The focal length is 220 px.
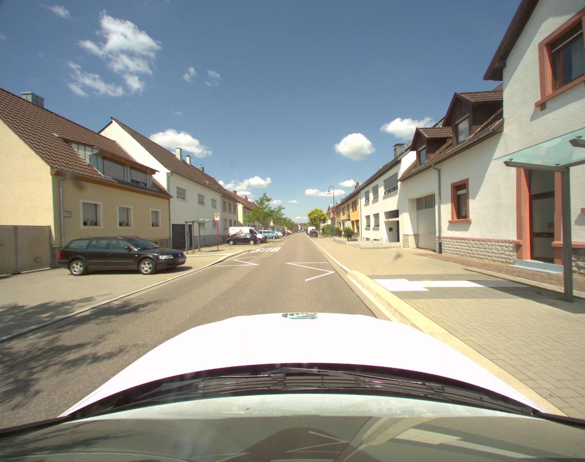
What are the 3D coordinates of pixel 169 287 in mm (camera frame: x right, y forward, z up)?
(-3784, 6534, -1701)

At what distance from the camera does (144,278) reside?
7.97 metres

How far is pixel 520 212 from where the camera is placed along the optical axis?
734 centimetres

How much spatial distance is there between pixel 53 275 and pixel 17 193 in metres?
5.47

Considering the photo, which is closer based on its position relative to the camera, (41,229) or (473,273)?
(473,273)

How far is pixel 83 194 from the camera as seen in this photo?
480 inches

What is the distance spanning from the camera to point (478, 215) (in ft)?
30.0

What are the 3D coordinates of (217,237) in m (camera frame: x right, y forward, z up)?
(-11.40, 31.50, -1.17)

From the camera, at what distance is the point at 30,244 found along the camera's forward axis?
9.84 m

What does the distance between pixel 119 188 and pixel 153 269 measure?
9.54m

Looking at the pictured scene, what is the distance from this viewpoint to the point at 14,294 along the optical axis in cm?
597

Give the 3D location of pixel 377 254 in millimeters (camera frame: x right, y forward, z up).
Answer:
(4680, 12623, -1418)

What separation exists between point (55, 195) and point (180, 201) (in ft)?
37.5

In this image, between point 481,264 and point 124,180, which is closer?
point 481,264

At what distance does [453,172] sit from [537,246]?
15.6ft

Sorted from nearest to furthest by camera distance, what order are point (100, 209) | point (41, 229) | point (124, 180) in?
point (41, 229)
point (100, 209)
point (124, 180)

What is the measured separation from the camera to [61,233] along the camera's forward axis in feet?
36.1

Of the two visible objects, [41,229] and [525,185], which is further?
[41,229]

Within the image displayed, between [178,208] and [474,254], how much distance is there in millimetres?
23237

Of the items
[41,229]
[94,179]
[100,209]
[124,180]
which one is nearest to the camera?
[41,229]

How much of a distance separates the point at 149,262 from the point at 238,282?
4.15 meters

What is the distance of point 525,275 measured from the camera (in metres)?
6.09

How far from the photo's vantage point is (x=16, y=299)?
5.43m
